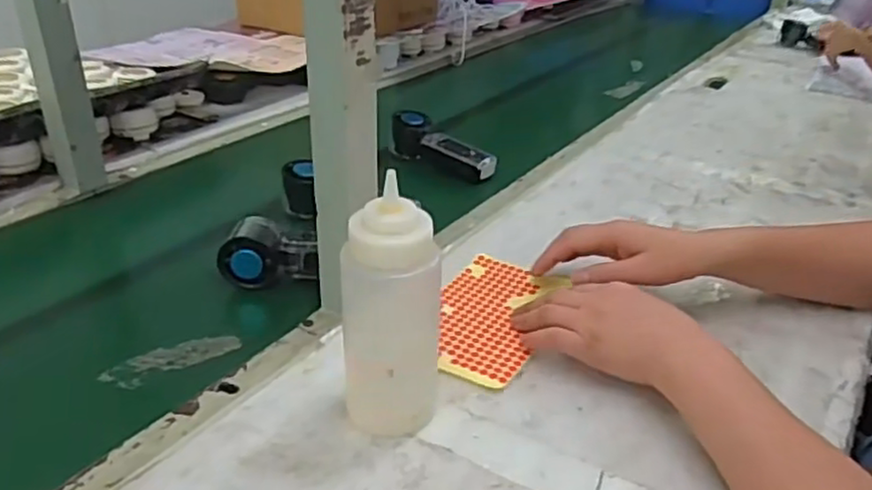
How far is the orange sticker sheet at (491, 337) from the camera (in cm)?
64.4
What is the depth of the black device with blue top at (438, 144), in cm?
97.0
